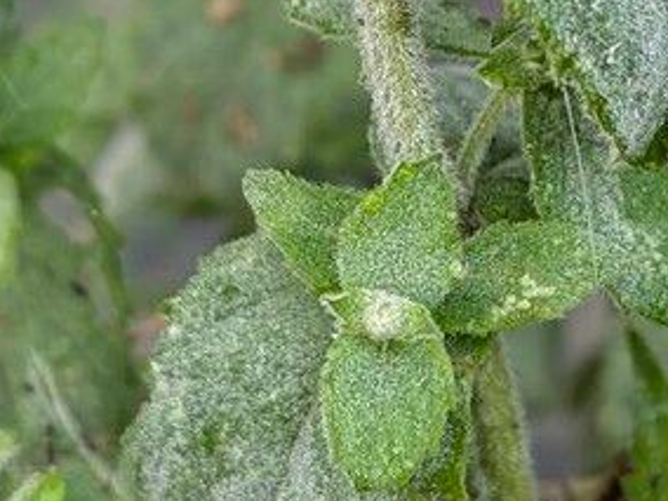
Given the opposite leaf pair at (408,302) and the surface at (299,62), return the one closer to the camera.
The opposite leaf pair at (408,302) is closer to the camera.
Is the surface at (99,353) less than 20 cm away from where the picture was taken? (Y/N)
N
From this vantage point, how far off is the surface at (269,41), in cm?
I'd estimate 52.7 cm.
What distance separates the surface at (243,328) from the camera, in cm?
Its depth is about 34.6 cm.
